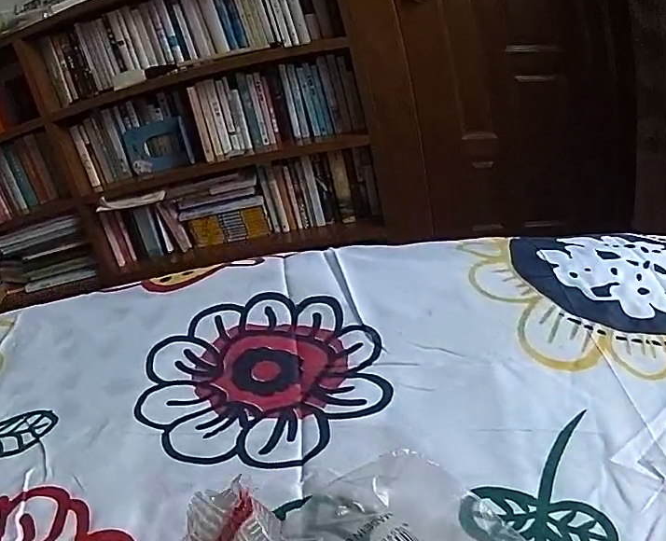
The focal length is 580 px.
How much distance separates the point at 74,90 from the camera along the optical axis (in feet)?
4.606

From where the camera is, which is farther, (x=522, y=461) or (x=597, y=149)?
(x=597, y=149)

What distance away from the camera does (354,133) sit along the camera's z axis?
146.4 cm

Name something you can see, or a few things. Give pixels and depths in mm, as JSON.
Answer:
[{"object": "flowered cloth", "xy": [519, 369], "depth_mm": 298}]

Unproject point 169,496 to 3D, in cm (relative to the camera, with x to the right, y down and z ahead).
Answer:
(-7.6, 10.5, 24.6)

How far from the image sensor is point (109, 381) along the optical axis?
33.8 centimetres

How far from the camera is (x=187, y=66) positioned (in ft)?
4.572

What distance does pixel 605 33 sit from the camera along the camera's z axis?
4.908 feet

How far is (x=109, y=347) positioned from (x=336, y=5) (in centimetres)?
122.4

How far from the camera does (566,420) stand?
0.859ft

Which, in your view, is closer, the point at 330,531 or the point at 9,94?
the point at 330,531

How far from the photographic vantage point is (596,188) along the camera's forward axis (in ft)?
5.491

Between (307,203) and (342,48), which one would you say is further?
(307,203)

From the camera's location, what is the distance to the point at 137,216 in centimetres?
154.2

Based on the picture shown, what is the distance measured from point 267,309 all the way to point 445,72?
4.546 ft

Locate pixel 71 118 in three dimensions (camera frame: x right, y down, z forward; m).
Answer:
(-0.673, -0.449, 1.425)

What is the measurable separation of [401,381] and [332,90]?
49.34 inches

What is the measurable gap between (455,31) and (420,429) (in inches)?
59.44
